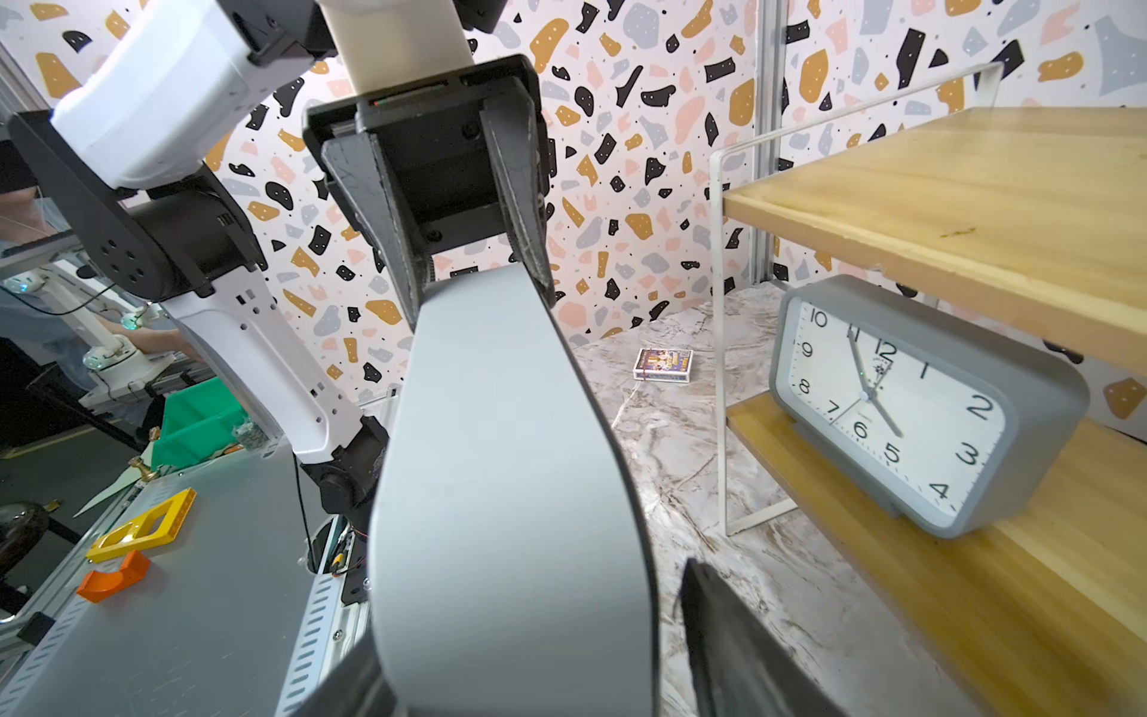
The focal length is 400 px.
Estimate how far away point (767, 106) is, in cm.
69.6
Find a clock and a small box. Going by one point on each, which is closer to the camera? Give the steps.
Clock: at (941, 411), depth ≈ 21.8 cm
Small box: at (663, 364), depth ≈ 65.4 cm
Compare the depths: 21.8 < 65.4
Closer to the camera: clock
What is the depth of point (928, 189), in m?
0.193
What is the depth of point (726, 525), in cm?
42.0
